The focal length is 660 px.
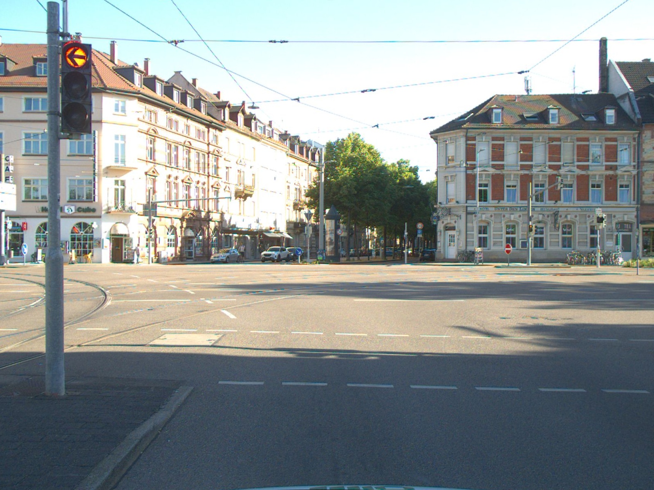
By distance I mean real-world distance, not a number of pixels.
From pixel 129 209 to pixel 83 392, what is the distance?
53.9 m

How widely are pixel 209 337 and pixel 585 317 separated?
317 inches

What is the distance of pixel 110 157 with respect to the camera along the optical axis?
57285mm

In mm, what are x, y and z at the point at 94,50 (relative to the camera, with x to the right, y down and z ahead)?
(-2183, -1743, 6175)

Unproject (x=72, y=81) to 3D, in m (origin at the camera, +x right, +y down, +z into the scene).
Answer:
(-2.34, -1.43, 6.05)

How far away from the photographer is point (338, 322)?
12227 mm

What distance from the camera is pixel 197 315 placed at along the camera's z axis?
42.3ft

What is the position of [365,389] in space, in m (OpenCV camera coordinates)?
(0.41, 1.45, 6.97)

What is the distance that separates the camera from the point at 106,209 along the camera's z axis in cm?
5707

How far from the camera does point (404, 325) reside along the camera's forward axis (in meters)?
11.9

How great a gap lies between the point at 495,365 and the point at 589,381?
3.80 feet

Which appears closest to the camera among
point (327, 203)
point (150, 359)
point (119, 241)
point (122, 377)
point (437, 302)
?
point (122, 377)

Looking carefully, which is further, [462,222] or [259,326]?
[462,222]

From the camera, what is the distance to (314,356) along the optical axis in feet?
28.1

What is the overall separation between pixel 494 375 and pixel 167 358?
399 centimetres

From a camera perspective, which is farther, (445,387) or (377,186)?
(377,186)

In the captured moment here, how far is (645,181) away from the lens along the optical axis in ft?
191

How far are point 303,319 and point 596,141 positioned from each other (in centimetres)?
5270

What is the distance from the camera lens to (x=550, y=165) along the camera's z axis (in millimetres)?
58083

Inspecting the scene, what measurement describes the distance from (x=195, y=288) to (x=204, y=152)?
5415cm

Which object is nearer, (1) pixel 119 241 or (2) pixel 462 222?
(2) pixel 462 222

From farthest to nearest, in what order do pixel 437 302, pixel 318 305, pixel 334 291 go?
pixel 334 291
pixel 437 302
pixel 318 305

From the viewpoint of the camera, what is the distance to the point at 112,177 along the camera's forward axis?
57262 millimetres
